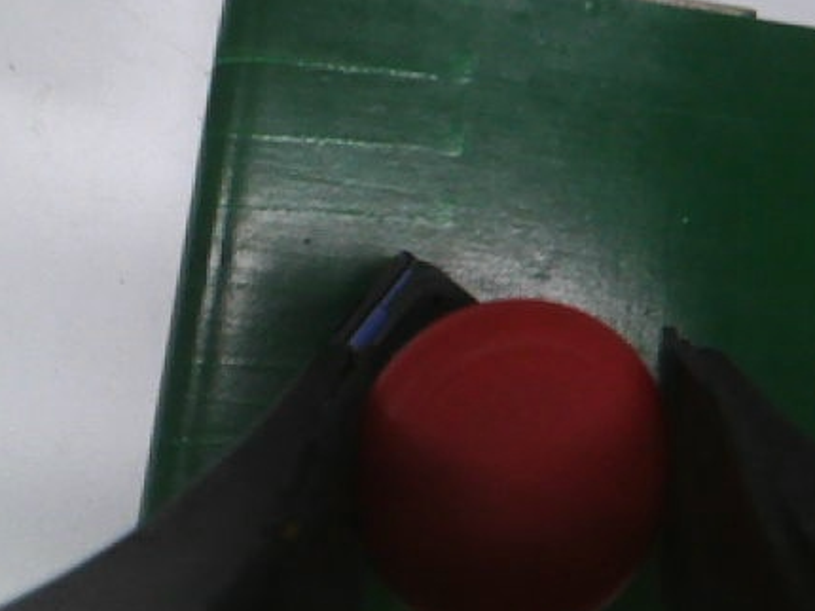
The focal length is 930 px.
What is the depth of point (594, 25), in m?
0.197
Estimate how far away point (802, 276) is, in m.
0.198
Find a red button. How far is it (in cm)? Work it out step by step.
Location: (512, 477)
Edge pixels: (361, 471), (664, 471)
Span in the image = 664 - 361 = 303 px
Real span ≈ 3.7 cm
Distance = focal length × real span / span in the image = 930 × 3.7 / 303 = 11.4 cm
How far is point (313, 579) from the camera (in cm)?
8.9
